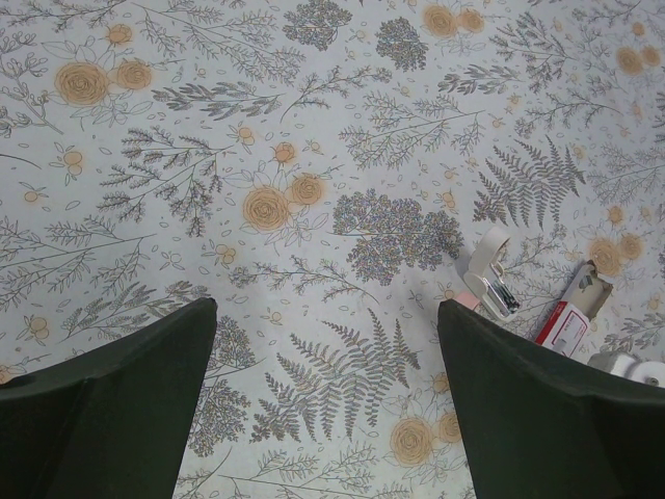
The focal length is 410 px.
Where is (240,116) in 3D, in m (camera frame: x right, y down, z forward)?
(-0.084, -0.123, 0.361)

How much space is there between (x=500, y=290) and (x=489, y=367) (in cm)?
29.9

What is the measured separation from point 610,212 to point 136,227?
1.596 ft

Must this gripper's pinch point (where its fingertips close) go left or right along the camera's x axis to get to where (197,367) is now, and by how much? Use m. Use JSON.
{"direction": "left", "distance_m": 0.040}

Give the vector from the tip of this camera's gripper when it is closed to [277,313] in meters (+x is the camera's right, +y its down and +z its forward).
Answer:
(-0.044, 0.030, 0.190)

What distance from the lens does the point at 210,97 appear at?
357 mm

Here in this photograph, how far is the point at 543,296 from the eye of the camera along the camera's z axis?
40.8 cm

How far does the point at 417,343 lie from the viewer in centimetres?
36.5

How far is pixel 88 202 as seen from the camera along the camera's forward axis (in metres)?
0.32

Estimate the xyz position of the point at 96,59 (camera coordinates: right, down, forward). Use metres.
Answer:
(-0.202, -0.165, 0.338)

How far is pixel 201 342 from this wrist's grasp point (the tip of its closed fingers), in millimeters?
45

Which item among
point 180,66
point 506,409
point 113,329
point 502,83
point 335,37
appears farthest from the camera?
point 502,83

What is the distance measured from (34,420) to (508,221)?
0.42m

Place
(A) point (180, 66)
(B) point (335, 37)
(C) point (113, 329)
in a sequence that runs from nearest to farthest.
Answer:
(C) point (113, 329) → (A) point (180, 66) → (B) point (335, 37)

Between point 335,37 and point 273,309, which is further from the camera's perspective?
point 335,37

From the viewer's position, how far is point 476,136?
42.1cm

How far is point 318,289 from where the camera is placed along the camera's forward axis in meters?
0.35

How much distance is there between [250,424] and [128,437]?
25.1 cm

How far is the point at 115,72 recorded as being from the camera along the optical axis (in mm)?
340

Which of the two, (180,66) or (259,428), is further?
(180,66)

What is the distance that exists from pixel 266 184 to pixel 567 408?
31.7 centimetres

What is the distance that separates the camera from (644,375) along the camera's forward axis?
0.23 m

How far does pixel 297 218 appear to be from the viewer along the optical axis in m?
0.36

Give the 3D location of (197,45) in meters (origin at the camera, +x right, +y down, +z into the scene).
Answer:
(-0.124, -0.190, 0.362)

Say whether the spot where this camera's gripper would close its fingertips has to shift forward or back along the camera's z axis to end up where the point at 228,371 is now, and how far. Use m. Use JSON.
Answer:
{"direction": "forward", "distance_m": 0.171}

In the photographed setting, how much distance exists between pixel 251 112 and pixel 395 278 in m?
0.20

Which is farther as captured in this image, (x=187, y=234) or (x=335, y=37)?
(x=335, y=37)
